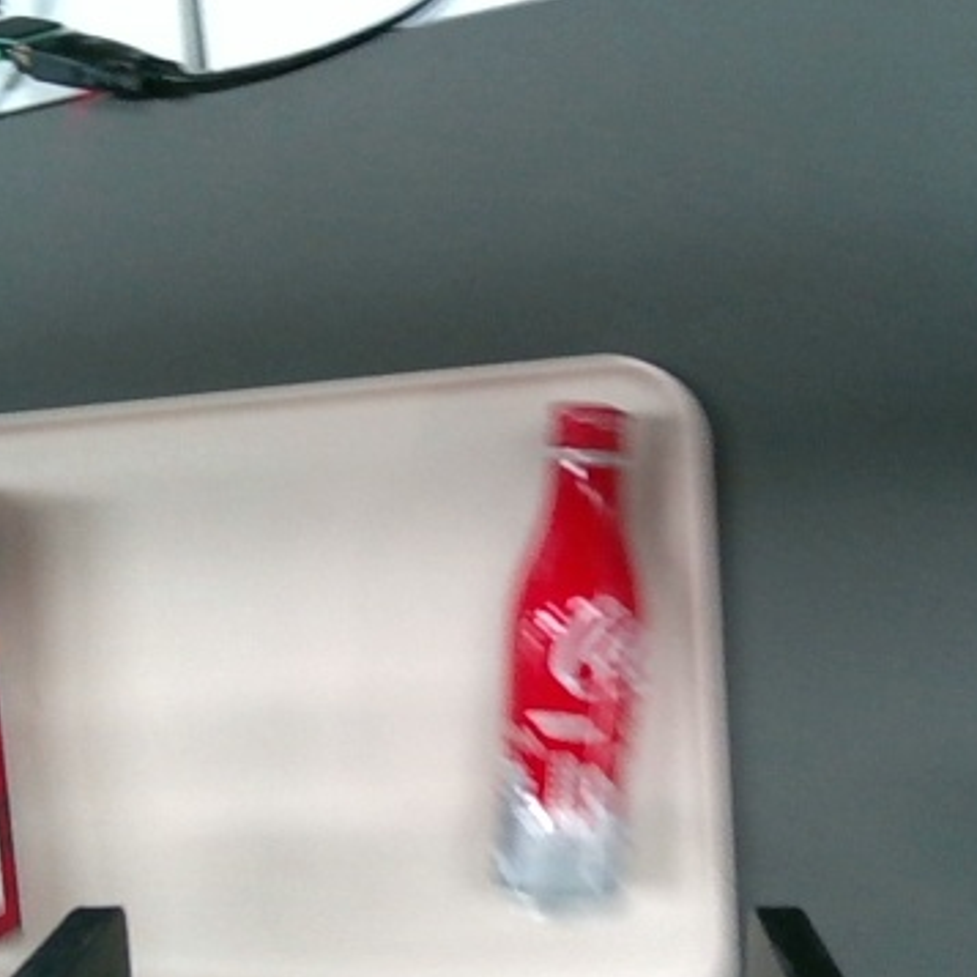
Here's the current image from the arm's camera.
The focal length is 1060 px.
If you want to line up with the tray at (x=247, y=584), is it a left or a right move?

From what I can see, left.

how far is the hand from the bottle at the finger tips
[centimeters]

24.4 cm away.

